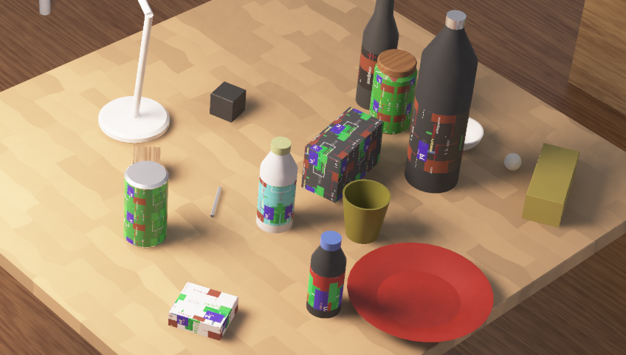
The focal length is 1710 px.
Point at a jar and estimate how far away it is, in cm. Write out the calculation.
Pixel: (393, 89)
Opposite edges: (388, 134), (398, 49)
Apparent size = √((398 - 388)² + (134 - 49)²) = 86 px
True size ≈ 14.3 cm
Depth = focal length × true size / apparent size = 1710 × 14.3 / 86 = 284.3 cm
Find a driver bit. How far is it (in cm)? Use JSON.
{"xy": [215, 202], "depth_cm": 268.0}
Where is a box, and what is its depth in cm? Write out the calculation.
Pixel: (342, 154)
Opposite edges: (305, 189), (379, 119)
Apparent size = √((379 - 305)² + (189 - 119)²) = 102 px
True size ≈ 16.5 cm
Depth = focal length × true size / apparent size = 1710 × 16.5 / 102 = 276.6 cm
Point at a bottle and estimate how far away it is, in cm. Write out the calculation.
Pixel: (277, 188)
Opposite edges: (259, 183), (295, 186)
Apparent size = √((295 - 259)² + (186 - 183)²) = 36 px
True size ≈ 5.5 cm
Depth = focal length × true size / apparent size = 1710 × 5.5 / 36 = 261.2 cm
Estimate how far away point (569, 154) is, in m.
2.779
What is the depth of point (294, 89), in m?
2.945
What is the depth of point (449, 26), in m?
2.592
